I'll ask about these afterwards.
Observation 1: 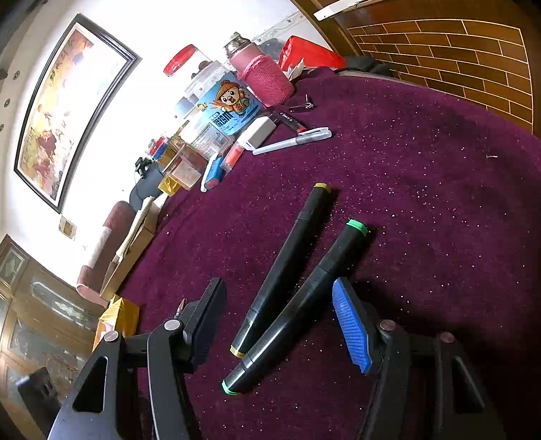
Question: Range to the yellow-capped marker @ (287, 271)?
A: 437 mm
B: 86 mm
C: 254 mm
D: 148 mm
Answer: D

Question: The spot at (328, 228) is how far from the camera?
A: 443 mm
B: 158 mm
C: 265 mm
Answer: B

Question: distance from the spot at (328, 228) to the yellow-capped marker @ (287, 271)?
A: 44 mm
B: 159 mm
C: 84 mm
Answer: A

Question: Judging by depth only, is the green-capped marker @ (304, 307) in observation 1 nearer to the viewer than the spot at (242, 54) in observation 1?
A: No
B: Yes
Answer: B

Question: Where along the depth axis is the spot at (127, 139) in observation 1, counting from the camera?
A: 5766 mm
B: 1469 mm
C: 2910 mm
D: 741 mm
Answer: B

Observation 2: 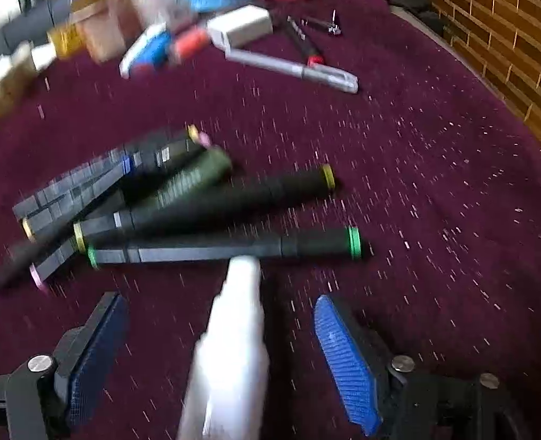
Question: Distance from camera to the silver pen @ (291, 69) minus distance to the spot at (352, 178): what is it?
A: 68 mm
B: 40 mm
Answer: A

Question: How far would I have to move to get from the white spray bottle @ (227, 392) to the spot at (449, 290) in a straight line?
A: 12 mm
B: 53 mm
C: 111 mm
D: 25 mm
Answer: C

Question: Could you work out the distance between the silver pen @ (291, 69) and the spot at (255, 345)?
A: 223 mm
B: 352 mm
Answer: A

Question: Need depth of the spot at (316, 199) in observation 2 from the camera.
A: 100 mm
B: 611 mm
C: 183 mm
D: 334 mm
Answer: C

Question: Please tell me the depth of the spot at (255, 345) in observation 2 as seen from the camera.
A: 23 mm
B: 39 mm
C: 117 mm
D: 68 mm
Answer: C

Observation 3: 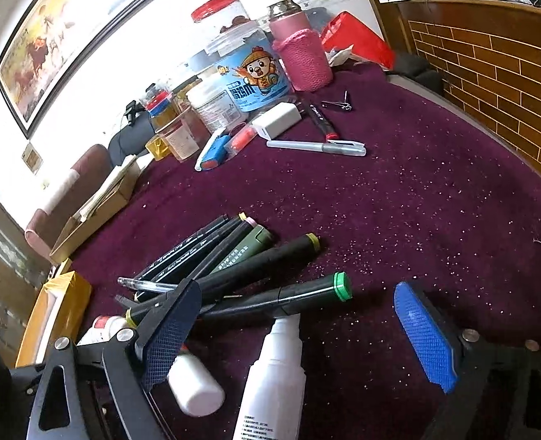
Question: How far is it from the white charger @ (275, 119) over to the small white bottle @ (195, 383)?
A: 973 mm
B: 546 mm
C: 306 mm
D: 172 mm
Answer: C

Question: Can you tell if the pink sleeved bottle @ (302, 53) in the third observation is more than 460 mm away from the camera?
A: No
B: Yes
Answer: A

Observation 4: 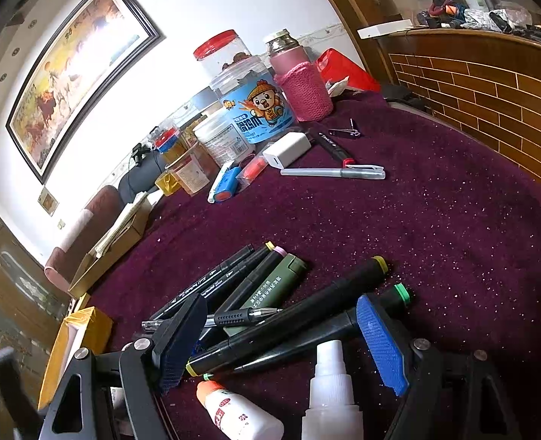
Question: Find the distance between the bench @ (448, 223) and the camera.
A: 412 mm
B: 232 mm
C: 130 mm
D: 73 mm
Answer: C

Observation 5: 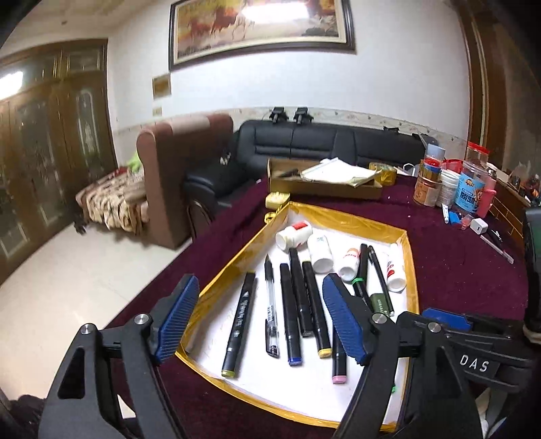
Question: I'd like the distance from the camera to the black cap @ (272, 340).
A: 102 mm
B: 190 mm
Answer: B

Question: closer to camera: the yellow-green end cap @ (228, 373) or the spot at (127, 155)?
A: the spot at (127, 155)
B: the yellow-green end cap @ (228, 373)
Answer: B

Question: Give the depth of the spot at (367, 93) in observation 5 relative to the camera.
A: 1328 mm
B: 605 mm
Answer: A

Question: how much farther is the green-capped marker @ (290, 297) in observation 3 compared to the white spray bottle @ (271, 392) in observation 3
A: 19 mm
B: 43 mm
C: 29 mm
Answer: B

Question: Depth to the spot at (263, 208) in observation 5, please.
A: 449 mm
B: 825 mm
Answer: A

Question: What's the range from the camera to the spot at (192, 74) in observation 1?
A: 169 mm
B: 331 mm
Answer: B

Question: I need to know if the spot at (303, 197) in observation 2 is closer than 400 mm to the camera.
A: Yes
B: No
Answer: A

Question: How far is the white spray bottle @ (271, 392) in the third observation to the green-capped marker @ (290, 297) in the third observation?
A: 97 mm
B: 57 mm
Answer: B

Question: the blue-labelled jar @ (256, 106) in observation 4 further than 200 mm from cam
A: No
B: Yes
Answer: B

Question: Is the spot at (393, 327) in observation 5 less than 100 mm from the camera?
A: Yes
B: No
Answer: A

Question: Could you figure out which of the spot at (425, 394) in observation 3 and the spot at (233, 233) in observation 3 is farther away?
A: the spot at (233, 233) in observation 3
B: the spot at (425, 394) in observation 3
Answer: A

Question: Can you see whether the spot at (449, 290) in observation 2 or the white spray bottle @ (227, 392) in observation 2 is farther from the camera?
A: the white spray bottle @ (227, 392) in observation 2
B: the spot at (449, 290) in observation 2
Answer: B

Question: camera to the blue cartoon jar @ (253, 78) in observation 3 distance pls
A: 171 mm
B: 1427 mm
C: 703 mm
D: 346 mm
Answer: D

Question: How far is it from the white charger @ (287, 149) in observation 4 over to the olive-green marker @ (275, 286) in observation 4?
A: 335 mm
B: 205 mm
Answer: B

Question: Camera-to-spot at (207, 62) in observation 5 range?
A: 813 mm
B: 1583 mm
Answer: B

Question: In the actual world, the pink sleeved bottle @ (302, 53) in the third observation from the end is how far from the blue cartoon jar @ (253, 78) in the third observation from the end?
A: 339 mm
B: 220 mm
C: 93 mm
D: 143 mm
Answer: C

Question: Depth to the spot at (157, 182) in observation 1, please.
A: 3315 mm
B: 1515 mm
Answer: B

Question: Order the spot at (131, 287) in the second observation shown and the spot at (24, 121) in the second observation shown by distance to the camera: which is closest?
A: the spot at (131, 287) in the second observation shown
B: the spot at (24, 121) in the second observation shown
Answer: A

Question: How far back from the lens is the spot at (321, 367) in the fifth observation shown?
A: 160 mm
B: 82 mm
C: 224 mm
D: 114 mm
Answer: A

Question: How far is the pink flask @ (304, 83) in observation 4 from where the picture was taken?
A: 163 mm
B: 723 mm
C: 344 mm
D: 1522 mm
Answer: C

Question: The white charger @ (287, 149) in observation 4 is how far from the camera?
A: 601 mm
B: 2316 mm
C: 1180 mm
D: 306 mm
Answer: D

